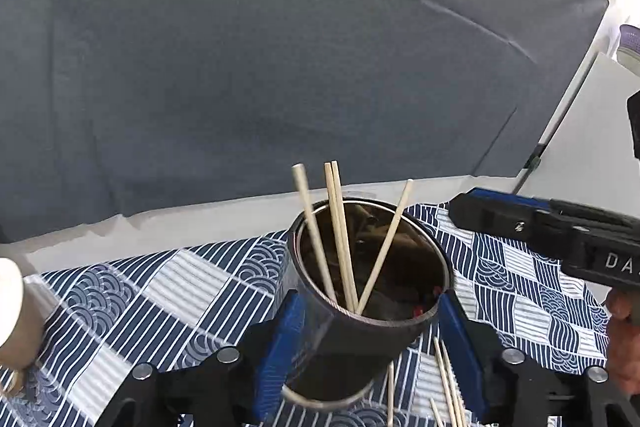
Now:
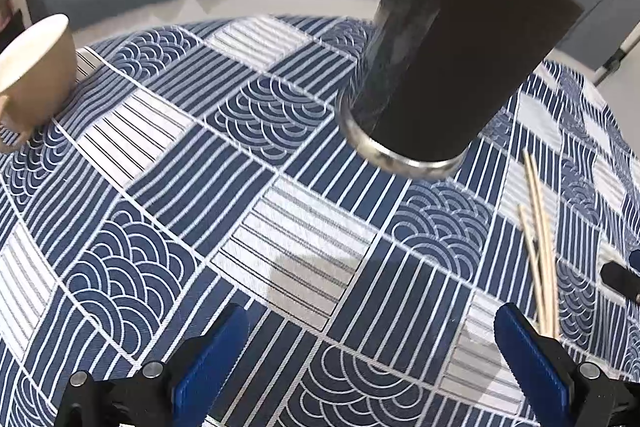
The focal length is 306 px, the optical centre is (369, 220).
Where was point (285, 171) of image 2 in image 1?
hidden
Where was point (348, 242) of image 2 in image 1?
out of view
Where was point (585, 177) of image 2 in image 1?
[503, 329]
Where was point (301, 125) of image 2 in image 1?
hidden
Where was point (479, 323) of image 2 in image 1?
out of view
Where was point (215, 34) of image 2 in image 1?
[148, 282]
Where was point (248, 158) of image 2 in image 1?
hidden
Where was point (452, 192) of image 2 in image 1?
[367, 411]
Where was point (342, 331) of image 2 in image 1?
out of view
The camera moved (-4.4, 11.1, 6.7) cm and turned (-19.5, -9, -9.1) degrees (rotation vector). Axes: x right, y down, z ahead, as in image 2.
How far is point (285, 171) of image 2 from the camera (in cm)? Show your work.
Same point in image 1: hidden, so can't triangulate
Depth by eye: about 19.1 cm
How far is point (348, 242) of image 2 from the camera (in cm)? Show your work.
Same point in image 1: out of view, so can't triangulate
Depth by eye: about 18.4 cm
